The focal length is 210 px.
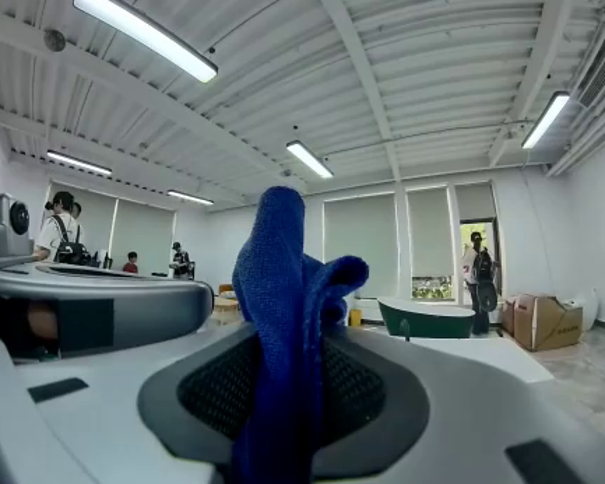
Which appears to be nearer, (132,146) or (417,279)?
(132,146)

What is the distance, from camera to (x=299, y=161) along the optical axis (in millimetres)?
3417

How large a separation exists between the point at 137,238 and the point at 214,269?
6.524 feet

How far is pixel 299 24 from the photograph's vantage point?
1134mm

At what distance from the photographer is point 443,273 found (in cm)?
352.7

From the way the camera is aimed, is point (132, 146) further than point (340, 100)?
Yes

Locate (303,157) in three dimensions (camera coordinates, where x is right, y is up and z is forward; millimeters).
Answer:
(26, 1087, 2601)

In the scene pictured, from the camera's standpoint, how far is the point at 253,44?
1282 mm

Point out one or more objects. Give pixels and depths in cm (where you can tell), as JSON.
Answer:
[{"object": "ribbed ceiling", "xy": [404, 18]}, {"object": "dark green tub", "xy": [433, 321], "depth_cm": 220.1}]

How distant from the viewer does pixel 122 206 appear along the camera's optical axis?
3.873 meters

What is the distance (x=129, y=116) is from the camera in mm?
1924

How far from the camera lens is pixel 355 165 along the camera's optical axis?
3598 mm

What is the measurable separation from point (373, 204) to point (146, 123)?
411.0 cm

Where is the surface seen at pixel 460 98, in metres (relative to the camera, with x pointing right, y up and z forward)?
(1.799, 1.536, 1.769)

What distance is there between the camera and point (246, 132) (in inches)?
99.14

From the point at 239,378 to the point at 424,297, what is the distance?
4.377 metres

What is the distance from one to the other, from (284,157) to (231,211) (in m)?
2.313

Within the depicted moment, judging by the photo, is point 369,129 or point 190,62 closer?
point 190,62
